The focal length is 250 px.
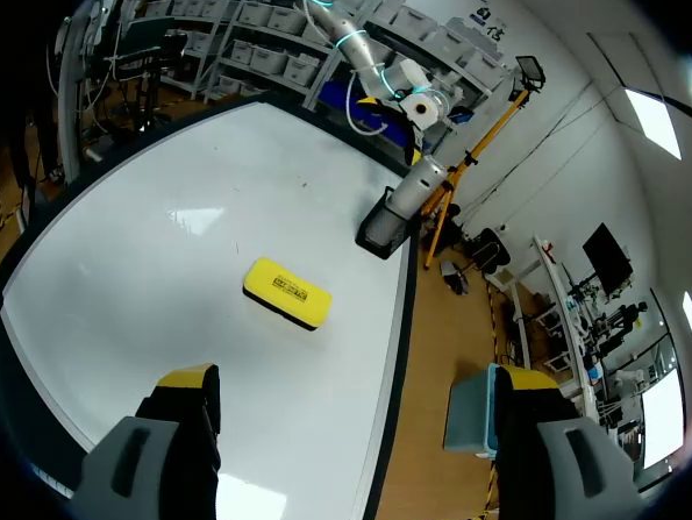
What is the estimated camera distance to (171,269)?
0.255m

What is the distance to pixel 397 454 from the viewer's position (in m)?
0.919

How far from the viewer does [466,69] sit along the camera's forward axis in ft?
4.069

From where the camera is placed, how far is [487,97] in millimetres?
1358

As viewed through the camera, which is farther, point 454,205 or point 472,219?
point 472,219

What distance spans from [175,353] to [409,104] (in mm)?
598

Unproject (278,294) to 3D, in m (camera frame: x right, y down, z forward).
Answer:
(-0.083, 0.042, 0.290)

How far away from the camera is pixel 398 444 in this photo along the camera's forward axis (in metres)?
0.956

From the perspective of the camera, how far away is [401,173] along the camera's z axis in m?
0.770

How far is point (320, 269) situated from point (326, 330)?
0.099 metres

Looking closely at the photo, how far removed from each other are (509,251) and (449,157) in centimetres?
152.6

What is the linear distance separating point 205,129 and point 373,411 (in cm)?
64.2

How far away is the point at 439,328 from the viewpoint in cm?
158.3

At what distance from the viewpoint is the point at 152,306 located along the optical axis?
217 mm

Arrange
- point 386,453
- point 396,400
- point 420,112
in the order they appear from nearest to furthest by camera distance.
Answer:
1. point 386,453
2. point 396,400
3. point 420,112

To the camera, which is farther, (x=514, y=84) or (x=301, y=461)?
(x=514, y=84)

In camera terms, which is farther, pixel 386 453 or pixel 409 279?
pixel 409 279

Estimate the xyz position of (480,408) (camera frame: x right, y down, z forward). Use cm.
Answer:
(69.2, 77.4, 95.8)

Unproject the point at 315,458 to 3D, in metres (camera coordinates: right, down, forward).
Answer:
(-0.036, 0.218, 0.203)

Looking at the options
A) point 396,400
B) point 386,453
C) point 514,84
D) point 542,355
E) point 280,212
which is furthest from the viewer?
point 542,355

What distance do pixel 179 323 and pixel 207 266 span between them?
8.6cm

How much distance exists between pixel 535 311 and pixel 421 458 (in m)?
3.012

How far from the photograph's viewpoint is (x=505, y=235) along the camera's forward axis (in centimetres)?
254.1
